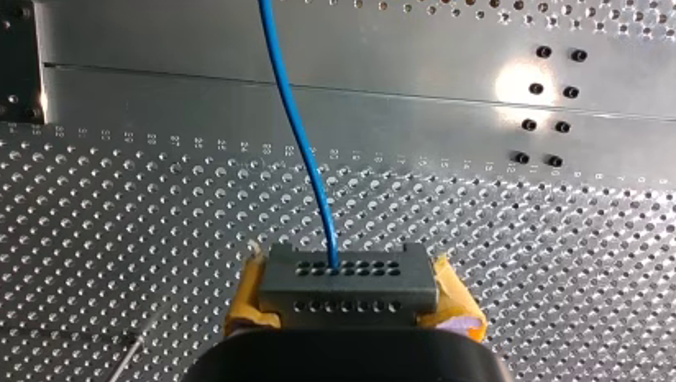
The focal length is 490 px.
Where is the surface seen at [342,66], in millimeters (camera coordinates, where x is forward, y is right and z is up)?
(419, 3, 105)

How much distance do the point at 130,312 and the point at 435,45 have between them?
0.378 m

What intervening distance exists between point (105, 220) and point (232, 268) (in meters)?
0.122

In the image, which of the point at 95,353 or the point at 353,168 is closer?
the point at 353,168

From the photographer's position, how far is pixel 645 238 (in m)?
0.464

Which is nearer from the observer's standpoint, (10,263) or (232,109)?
(232,109)

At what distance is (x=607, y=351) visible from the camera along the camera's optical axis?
49.8 cm

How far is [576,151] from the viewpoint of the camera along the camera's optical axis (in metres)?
0.440

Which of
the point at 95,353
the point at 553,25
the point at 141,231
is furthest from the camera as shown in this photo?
the point at 95,353

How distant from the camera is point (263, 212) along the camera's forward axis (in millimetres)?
454

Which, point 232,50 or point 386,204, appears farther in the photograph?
point 386,204

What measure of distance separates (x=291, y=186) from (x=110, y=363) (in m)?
0.267

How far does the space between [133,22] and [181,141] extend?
0.102m

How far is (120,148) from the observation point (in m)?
0.437

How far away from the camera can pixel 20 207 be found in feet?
1.481

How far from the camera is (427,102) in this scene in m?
0.428

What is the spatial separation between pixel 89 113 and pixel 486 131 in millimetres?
344

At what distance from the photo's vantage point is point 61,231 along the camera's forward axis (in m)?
0.458

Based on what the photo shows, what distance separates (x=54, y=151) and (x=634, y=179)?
0.517m

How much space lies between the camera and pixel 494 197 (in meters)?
0.452

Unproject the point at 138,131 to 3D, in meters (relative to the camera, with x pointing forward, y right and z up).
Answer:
(0.433, -0.173, 0.051)

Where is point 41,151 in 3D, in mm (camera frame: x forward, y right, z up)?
(438, -260, 34)

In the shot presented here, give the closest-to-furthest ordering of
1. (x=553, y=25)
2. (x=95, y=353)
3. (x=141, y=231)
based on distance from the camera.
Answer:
(x=553, y=25), (x=141, y=231), (x=95, y=353)
